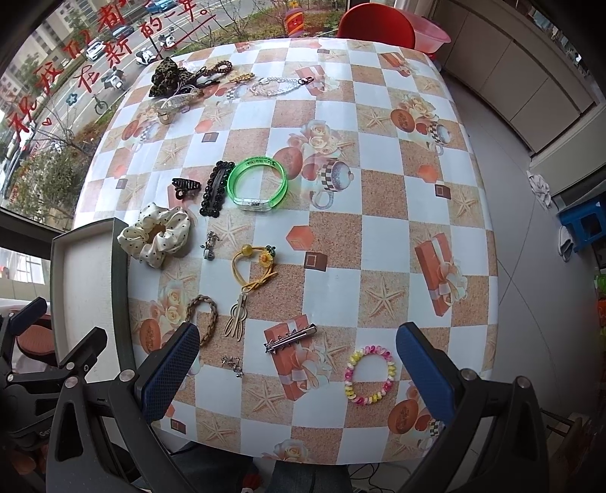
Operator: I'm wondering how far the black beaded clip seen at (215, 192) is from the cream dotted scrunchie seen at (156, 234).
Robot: 3.8 inches
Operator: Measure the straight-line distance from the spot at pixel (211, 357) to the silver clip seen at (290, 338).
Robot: 4.1 inches
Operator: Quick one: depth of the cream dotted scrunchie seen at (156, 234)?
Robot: 10.1 inches
